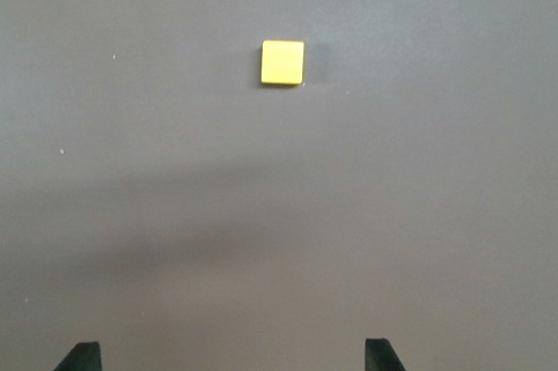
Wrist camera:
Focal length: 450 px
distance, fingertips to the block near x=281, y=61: 44.1 centimetres
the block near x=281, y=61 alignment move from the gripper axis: right: 3.7 centimetres, then up: 16.4 centimetres
